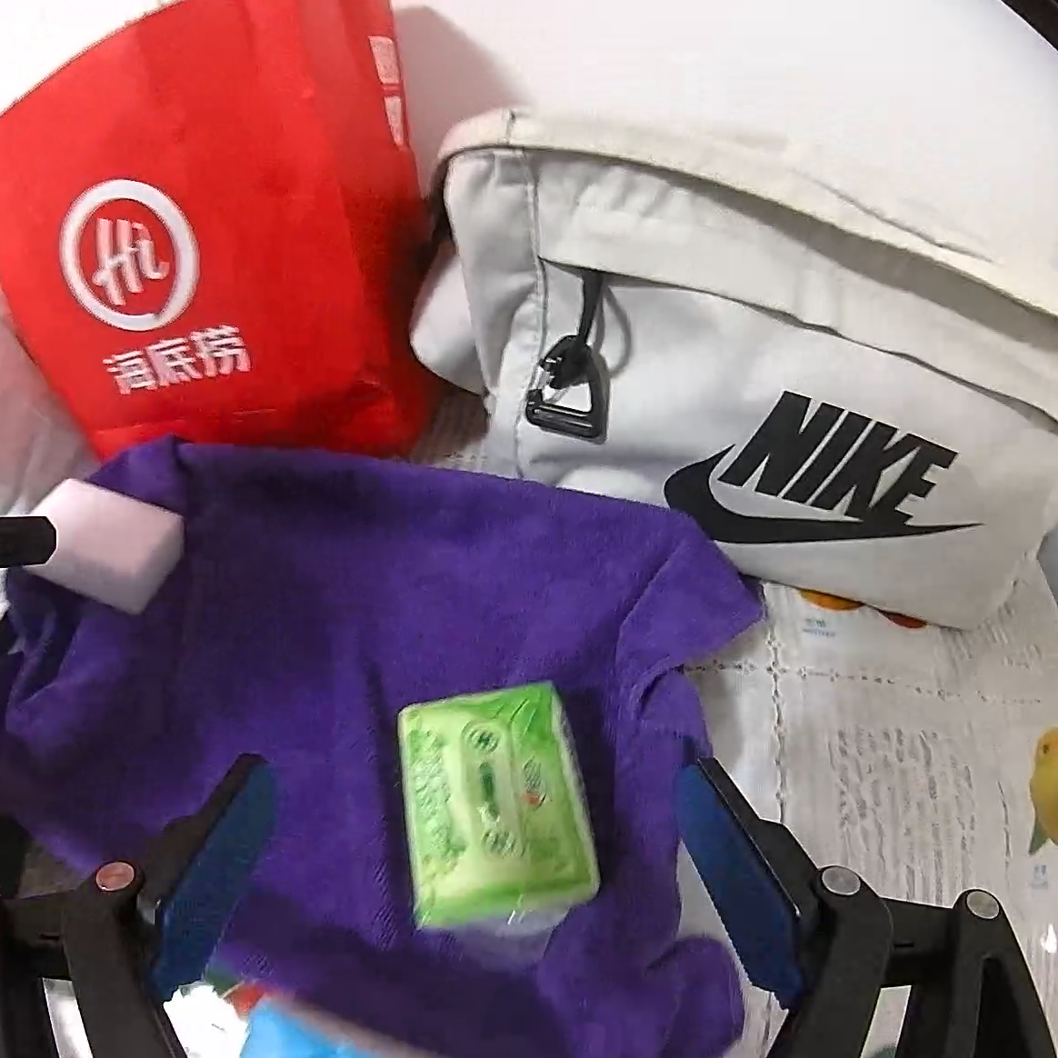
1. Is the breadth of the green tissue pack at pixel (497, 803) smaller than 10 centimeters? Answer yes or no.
yes
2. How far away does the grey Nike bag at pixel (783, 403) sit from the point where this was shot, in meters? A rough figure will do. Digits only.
0.16
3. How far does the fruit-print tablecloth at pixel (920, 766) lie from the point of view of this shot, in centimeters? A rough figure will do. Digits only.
17
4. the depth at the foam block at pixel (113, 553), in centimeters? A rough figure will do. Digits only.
23
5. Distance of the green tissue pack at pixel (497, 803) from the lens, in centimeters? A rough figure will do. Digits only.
16
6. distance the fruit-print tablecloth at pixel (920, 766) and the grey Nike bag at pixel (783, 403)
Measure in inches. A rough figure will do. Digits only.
6
